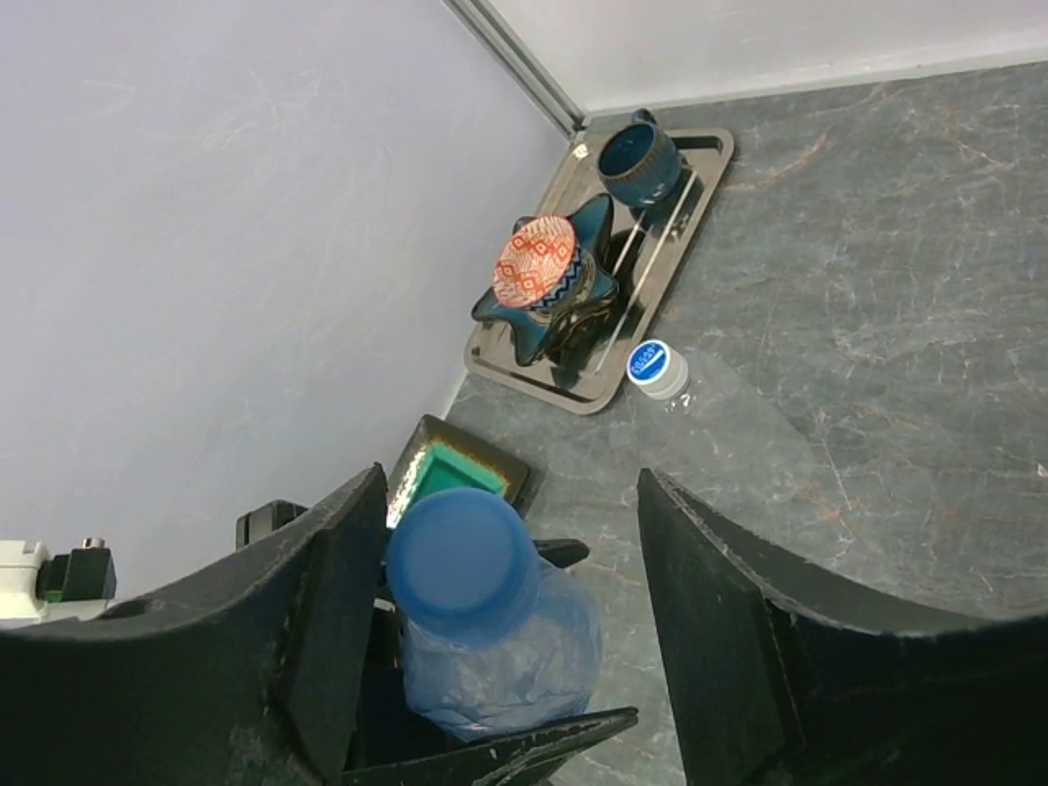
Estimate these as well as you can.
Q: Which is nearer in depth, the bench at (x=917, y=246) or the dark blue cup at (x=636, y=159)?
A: bench
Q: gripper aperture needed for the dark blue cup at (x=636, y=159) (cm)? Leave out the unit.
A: 9.4
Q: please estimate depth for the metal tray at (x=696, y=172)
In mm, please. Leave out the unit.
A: 700
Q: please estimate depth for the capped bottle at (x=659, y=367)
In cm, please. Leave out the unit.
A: 36.9
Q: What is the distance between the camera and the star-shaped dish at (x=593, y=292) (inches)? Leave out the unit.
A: 27.1
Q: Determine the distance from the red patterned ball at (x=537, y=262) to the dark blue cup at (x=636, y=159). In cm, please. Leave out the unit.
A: 15.7
